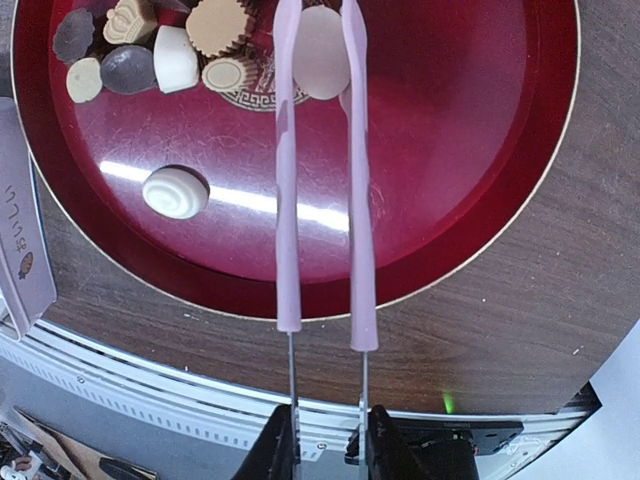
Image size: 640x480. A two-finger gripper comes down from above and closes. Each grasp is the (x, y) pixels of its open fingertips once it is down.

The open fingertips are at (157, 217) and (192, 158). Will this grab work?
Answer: Yes

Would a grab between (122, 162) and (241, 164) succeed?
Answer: No

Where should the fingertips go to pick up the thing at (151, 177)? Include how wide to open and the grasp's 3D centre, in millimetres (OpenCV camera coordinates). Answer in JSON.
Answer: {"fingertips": [[174, 150], [182, 228]], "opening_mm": 47, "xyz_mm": [-83, -26, 178]}

